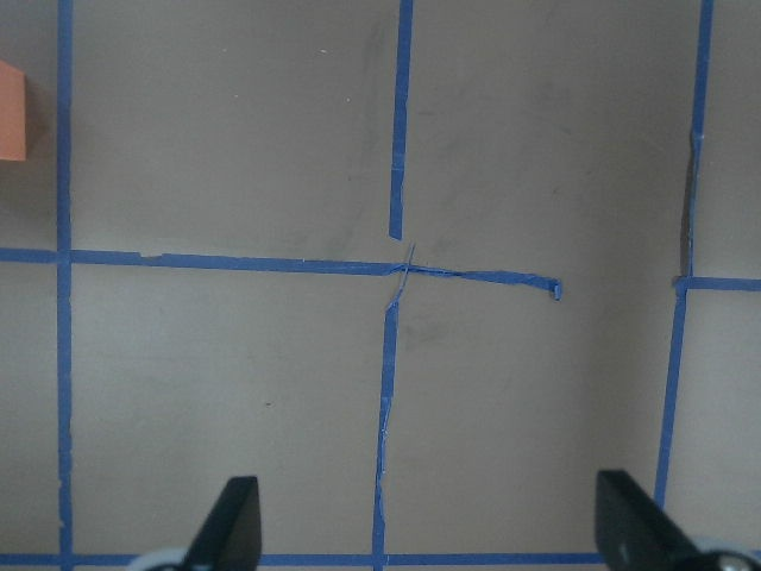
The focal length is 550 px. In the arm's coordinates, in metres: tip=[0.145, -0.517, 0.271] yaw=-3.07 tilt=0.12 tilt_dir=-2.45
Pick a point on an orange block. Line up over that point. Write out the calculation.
Orange block: pixel (12, 77)
Where the gripper would land: (368, 348)
Offset right in the image ≈ -0.244 m
Offset up in the image ≈ 0.200 m
Image right, in the arm's axes = (cos(yaw), sin(yaw)) = (cos(-3.07), sin(-3.07)) = (-0.997, -0.072)
Image up, in the arm's axes = (-sin(yaw), cos(yaw)) = (0.072, -0.997)
Move = offset right × image right + offset up × image up = -0.244 × (-0.997, -0.072) + 0.200 × (0.072, -0.997) = (0.258, -0.182) m
Goal = tip + move = (0.145, -0.517) + (0.258, -0.182) = (0.403, -0.699) m
Distance to move = √(0.258² + (-0.182)²) = 0.316 m
Lined up before the move (within 0.02 m)? 0.316 ≥ 0.02, so no
